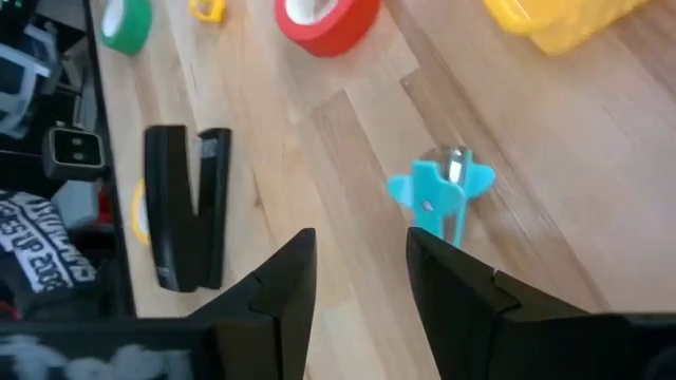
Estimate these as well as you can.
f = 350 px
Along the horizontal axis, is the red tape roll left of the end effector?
Yes
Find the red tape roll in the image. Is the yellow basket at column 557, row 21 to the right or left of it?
Right
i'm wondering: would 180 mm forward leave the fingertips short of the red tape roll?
No
